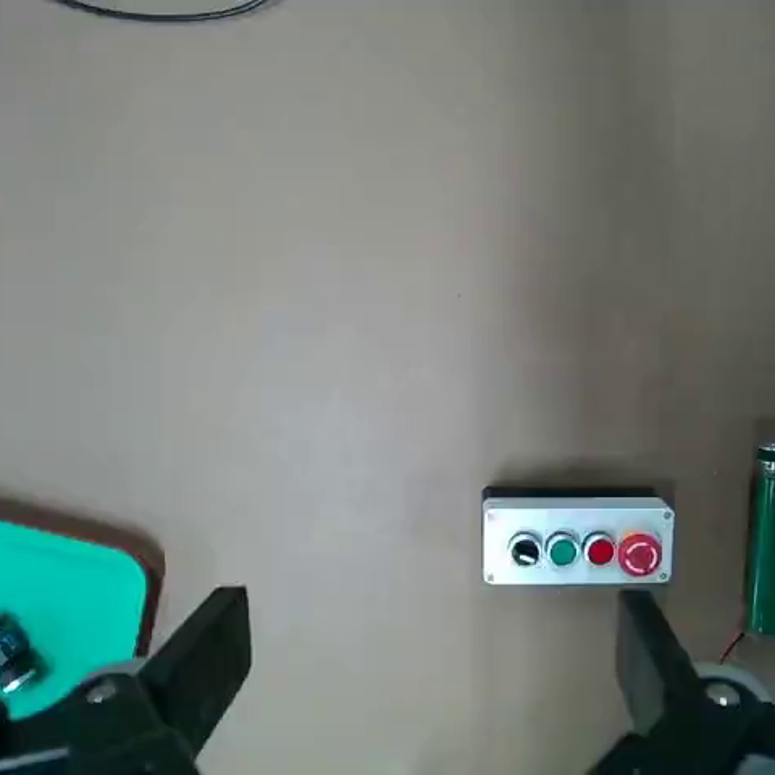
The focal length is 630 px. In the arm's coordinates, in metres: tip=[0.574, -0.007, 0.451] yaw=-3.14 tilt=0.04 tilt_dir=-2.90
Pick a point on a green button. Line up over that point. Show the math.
Green button: at (562, 552)
Spot straight below the gripper: (453, 393)
Offset right in the image ≈ 0.096 m
Offset up in the image ≈ -0.133 m
Image right, in the arm's axes = (cos(yaw), sin(yaw)) = (cos(-3.14), sin(-3.14)) = (-1.000, -0.002)
Image up, in the arm's axes = (-sin(yaw), cos(yaw)) = (0.002, -1.000)
Move = offset right × image right + offset up × image up = 0.096 × (-1.000, -0.002) + (-0.133) × (0.002, -1.000) = (-0.096, 0.133) m
New position = tip + move = (0.574, -0.007) + (-0.096, 0.133) = (0.478, 0.126) m
Length of the move = √((-0.096)² + 0.133²) = 0.164 m
Lined up already (within 0.02 m)? 0.164 ≥ 0.02, so no
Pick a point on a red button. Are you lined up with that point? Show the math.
Red button: at (638, 549)
Spot straight below the gripper: (453, 393)
Offset right in the image ≈ 0.161 m
Offset up in the image ≈ -0.129 m
Image right, in the arm's axes = (cos(yaw), sin(yaw)) = (cos(-3.14), sin(-3.14)) = (-1.000, -0.002)
Image up, in the arm's axes = (-sin(yaw), cos(yaw)) = (0.002, -1.000)
Move = offset right × image right + offset up × image up = 0.161 × (-1.000, -0.002) + (-0.129) × (0.002, -1.000) = (-0.161, 0.129) m
New position = tip + move = (0.574, -0.007) + (-0.161, 0.129) = (0.413, 0.122) m
Length of the move = √((-0.161)² + 0.129²) = 0.206 m
Lined up (within 0.02 m)? 0.206 ≥ 0.02, so no
